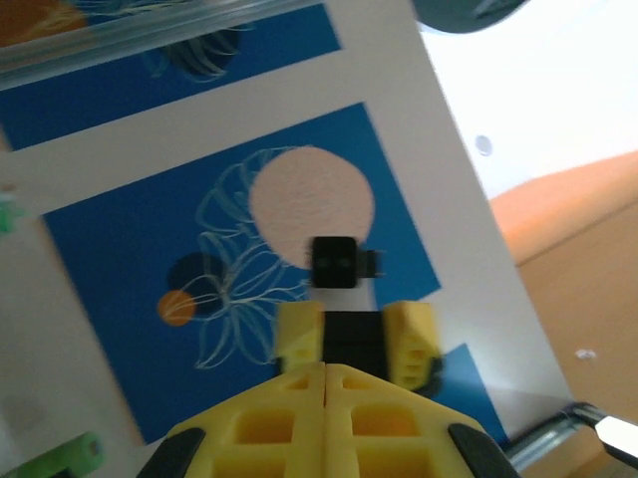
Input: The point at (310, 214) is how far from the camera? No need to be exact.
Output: about 75 cm
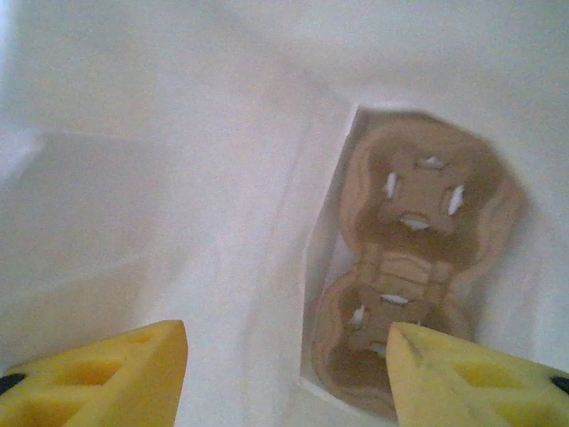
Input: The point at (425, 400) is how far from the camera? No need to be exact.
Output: about 7 cm
